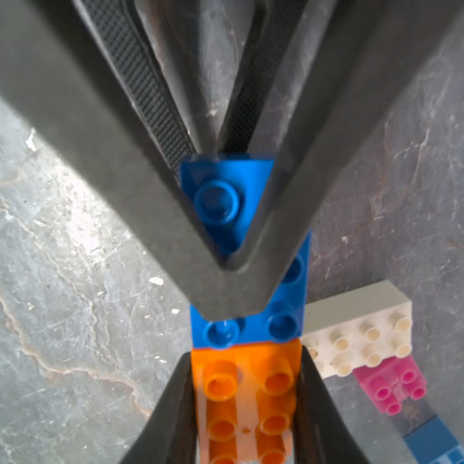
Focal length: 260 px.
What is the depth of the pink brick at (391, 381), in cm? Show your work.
Physical span ≈ 2.9 cm
Opposite edges: (368, 395), (418, 367)
Apparent span = sqrt((418 - 368)^2 + (395 - 367)^2) = 57 px
Distance from the camera = focal length * physical span / apparent span = 260 * 2.9 / 57 = 13.2 cm
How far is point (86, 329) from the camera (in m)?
0.127
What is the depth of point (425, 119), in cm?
11.3
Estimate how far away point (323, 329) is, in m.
0.125
